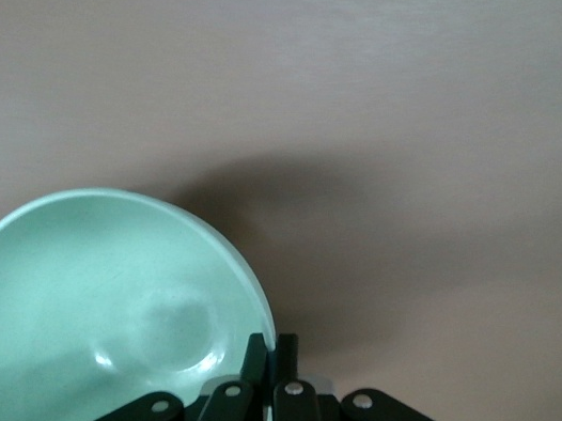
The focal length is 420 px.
How far back from the lens is the bowl at (95, 308), in centimetres? Round it.
Answer:
21
Estimate how far the bowl at (95, 308) lies from the spot at pixel (348, 216) in the physical scene. In centimetres, please. Round it.
Answer:
14
Report the depth value at the spot at pixel (475, 67). In centimetres, please. Round it.
Answer:
19
